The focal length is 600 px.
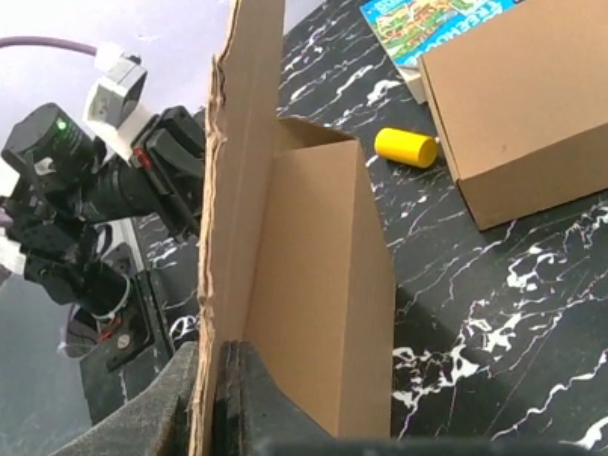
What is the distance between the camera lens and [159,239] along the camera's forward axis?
778 millimetres

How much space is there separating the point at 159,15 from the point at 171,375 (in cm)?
84.2

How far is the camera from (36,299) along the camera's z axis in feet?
2.817

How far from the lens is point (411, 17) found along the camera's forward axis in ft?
2.368

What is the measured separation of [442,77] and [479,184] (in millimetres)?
133

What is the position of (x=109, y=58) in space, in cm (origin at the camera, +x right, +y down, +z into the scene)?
(-15.2, -13.2, 46.3)

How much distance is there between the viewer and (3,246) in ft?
1.982

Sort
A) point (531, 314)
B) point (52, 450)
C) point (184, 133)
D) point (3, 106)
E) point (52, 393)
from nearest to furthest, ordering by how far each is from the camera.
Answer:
point (531, 314) < point (184, 133) < point (52, 450) < point (52, 393) < point (3, 106)

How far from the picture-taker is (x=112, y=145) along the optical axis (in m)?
0.487

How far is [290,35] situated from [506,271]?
54.6 cm

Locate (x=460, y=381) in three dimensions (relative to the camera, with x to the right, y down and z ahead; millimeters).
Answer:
(120, 118, 458)

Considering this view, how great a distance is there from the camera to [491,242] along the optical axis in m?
0.519

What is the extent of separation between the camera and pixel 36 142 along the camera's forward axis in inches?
19.09

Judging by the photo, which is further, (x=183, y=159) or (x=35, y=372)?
(x=35, y=372)

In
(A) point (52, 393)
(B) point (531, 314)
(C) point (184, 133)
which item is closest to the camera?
(B) point (531, 314)

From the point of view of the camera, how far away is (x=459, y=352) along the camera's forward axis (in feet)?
1.552

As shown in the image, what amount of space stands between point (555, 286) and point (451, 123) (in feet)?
0.540

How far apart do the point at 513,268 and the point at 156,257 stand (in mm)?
446

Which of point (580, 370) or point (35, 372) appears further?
point (35, 372)

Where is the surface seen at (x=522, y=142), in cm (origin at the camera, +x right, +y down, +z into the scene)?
(16.8, -6.5, 48.5)

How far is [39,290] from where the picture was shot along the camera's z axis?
0.867 m

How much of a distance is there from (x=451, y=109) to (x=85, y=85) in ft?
1.888

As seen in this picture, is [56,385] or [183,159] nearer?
[183,159]
